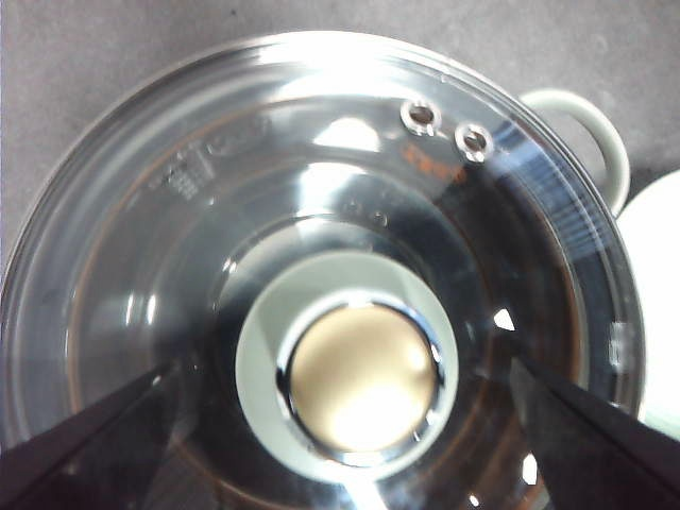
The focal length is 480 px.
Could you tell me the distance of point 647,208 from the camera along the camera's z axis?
13.67 inches

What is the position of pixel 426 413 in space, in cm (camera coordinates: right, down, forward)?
(2.0, 4.3, 12.9)

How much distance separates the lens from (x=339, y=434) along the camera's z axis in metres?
0.125

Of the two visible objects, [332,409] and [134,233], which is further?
[134,233]

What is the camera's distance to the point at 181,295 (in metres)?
0.256

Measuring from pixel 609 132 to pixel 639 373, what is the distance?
10.7 cm

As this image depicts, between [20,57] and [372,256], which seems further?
[20,57]

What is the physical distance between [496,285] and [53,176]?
21.2 cm

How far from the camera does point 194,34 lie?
0.327 metres

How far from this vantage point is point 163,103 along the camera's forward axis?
0.178m

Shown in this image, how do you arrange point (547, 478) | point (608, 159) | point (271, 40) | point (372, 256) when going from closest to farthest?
point (547, 478)
point (372, 256)
point (271, 40)
point (608, 159)

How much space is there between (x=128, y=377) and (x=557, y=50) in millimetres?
358

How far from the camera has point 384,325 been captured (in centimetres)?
12.9

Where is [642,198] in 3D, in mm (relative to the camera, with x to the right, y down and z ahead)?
(201, -39, 338)

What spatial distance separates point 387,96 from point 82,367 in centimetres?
15.9

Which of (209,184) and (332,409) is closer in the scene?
(332,409)

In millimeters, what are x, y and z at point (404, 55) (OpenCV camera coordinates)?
(19, -76, 185)

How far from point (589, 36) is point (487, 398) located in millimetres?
282

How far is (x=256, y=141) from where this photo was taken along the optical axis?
0.650 feet

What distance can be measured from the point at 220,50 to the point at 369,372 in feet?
0.435

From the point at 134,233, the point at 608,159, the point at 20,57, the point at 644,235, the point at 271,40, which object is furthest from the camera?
the point at 644,235

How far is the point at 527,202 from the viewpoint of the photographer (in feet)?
0.685

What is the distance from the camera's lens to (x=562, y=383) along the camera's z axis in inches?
4.32
